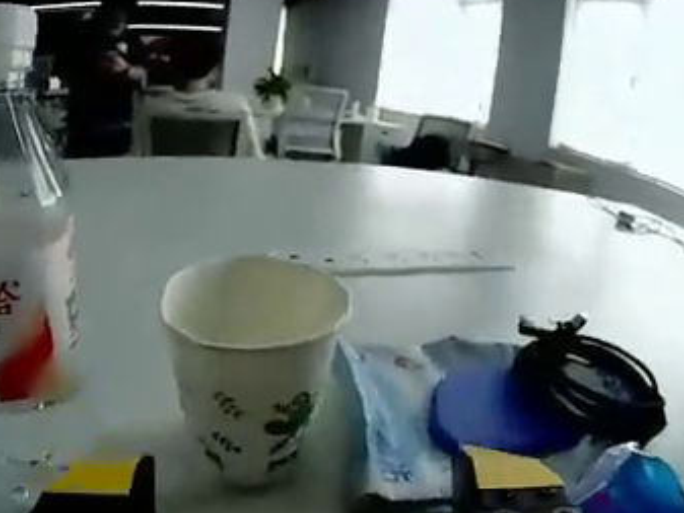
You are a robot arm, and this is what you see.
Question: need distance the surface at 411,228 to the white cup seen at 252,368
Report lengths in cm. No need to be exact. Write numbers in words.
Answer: Forty-six centimetres.

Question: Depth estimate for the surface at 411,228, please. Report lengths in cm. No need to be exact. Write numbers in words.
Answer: Fifty-six centimetres.

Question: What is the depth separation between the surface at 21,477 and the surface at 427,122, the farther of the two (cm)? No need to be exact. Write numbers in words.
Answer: Two hundred eighty-two centimetres.

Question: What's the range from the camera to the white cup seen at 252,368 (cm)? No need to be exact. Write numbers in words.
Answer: Twelve centimetres.

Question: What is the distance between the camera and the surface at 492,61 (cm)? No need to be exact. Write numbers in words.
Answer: Three hundred one centimetres.

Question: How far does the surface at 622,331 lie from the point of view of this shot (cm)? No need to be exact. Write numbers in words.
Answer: Thirty-six centimetres.

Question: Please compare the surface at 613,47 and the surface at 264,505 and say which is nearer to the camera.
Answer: The surface at 264,505.

